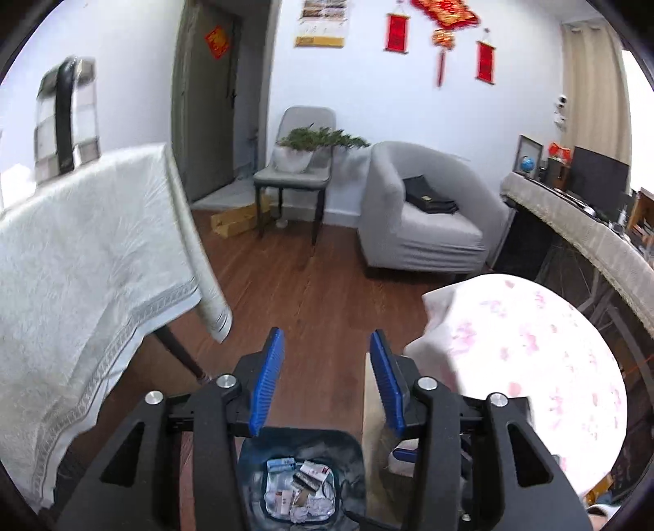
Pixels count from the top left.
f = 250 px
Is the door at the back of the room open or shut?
It's open.
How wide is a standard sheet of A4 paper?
A sheet of A4 paper is 210 millimetres wide.
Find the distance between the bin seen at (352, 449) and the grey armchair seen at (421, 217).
Approx. 103.6cm.
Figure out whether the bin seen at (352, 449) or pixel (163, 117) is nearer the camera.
The bin seen at (352, 449).
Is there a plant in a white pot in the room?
Yes, there is.
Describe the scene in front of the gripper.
This is a room with a wooden floor, white walls and red hanging decorations. Cloth-covered tables stand on both sides, with an armchair and a chair holding a potted plant near the back wall. A dark container with small items inside sits low down near the gripper's jaws.
